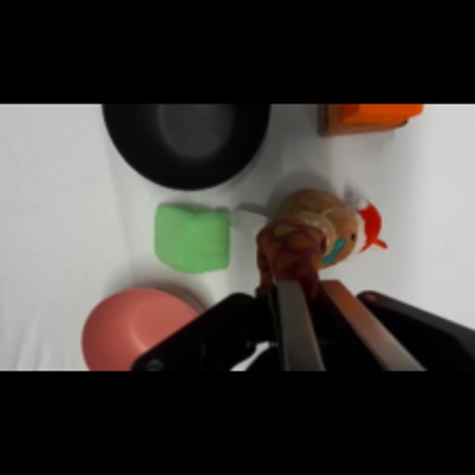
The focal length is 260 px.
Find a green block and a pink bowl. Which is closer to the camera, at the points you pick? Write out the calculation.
Green block: pixel (189, 240), depth ≈ 31.2 cm
Pink bowl: pixel (126, 325), depth ≈ 37.9 cm
Depths: 31.2 < 37.9
Answer: green block
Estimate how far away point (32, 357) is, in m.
0.41
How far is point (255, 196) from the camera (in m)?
0.34
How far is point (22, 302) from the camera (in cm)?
38.9
